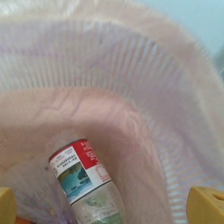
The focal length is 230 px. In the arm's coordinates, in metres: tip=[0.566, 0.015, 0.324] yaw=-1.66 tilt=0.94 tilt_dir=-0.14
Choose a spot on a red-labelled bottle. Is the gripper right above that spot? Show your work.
Red-labelled bottle: at (82, 177)
Going straight down, the gripper lands at: (87, 221)
Gap right in the picture ≈ -0.008 m
Gap up in the picture ≈ 0.048 m
Picture right, in the arm's axes = (cos(yaw), sin(yaw)) = (cos(-1.66), sin(-1.66)) = (-0.089, -0.996)
Picture up, in the arm's axes = (-sin(yaw), cos(yaw)) = (0.996, -0.089)
Move = gap right * picture right + gap up * picture up = -0.008 * (-0.089, -0.996) + 0.048 * (0.996, -0.089) = (0.049, 0.004) m
Goal = tip + move = (0.566, 0.015) + (0.049, 0.004) = (0.615, 0.019) m
Distance to move = sqrt(0.049^2 + 0.004^2) = 0.049 m
Lined up (within 0.02 m)? 0.049 >= 0.02, so no
